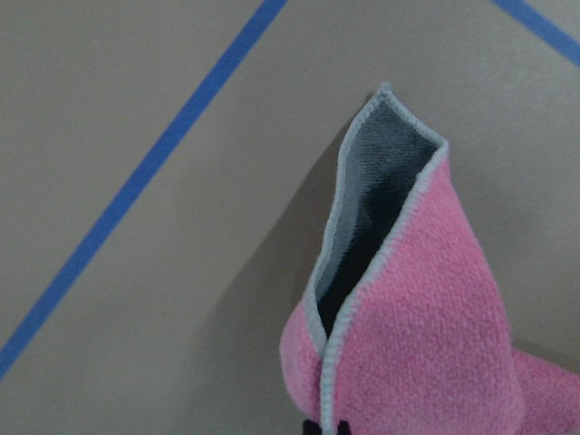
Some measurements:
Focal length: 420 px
How much farther the point at (398,73) is than the point at (350,303) from the camera: 49 mm.
Between the point at (398,73) and the point at (313,304), the distance is 129 mm.
The direct distance between the point at (290,72) and the point at (96,29) works out to 106 mm.
